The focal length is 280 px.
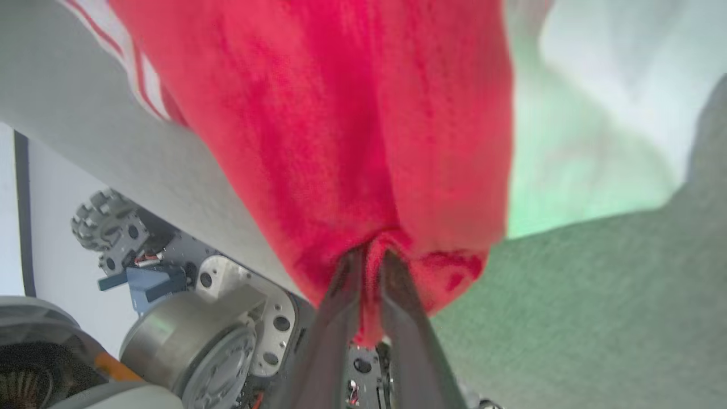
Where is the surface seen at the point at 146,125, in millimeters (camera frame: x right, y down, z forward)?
(-125, -45, 158)

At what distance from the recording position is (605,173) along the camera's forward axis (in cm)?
8.8

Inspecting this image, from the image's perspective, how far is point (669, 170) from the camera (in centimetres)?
8.2

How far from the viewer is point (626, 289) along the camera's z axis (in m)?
0.095

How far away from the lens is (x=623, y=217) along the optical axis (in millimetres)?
90

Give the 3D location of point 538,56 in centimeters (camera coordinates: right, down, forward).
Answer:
(5.5, -4.6, 8.5)

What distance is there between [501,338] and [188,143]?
181 millimetres

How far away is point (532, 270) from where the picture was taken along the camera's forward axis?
10.5 centimetres

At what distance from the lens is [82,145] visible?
186mm

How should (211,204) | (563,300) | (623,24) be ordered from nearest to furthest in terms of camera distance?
1. (623,24)
2. (563,300)
3. (211,204)

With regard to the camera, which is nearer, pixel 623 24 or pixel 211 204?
pixel 623 24

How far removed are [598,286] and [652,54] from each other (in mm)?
77

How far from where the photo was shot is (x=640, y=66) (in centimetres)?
7.7

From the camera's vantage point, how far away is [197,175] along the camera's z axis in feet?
0.505

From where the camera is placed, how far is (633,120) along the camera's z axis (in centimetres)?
8.2

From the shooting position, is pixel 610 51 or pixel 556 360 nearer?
pixel 610 51

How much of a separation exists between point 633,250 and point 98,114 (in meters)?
0.282

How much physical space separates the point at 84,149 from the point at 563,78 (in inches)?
10.89

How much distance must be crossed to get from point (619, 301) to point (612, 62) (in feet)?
0.269

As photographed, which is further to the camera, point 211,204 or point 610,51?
point 211,204

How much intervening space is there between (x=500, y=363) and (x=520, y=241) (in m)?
0.059

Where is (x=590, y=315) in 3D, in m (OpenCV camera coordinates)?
(0.086, 0.042, 0.102)

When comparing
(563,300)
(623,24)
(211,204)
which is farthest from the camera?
(211,204)
